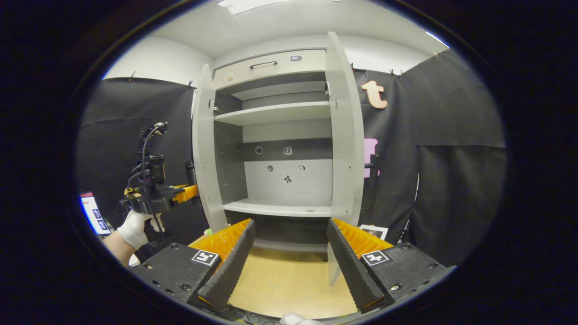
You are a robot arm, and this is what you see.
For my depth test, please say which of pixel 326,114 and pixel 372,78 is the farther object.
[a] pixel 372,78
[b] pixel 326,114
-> a
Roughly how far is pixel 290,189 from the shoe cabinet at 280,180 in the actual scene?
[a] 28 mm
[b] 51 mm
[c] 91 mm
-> c
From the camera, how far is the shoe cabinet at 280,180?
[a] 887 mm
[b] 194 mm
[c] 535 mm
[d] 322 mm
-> a
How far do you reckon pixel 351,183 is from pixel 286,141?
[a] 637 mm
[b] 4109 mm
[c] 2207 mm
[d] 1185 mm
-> a
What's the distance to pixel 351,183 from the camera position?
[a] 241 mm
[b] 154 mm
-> a
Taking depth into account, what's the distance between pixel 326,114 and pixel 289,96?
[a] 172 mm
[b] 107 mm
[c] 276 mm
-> c
